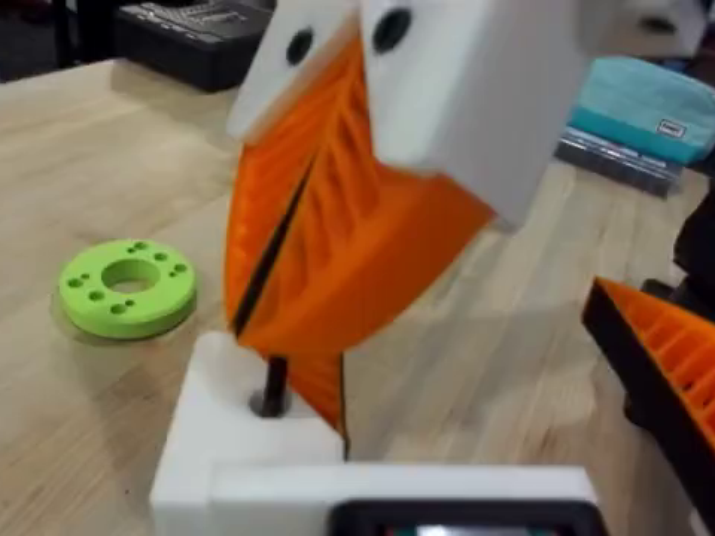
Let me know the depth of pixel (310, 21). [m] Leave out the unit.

0.158

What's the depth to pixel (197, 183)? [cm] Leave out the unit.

51.9

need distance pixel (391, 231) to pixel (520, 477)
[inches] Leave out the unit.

2.1

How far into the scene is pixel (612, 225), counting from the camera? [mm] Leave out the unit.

631

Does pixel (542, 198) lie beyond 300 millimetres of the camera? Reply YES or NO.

YES

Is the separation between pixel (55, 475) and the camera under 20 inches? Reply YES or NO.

YES

